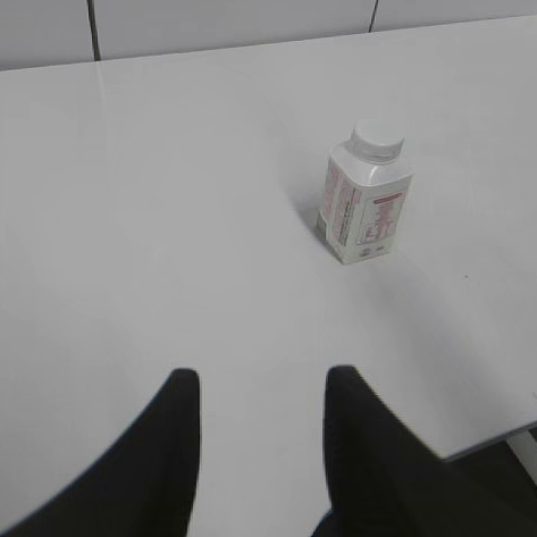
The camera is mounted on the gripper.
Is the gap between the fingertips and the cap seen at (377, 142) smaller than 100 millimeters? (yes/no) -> no
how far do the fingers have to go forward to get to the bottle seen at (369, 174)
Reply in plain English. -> Roughly 286 millimeters.
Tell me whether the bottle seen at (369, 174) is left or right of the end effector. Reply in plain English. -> right
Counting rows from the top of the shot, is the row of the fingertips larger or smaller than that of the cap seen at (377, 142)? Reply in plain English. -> The row number is larger for the fingertips.
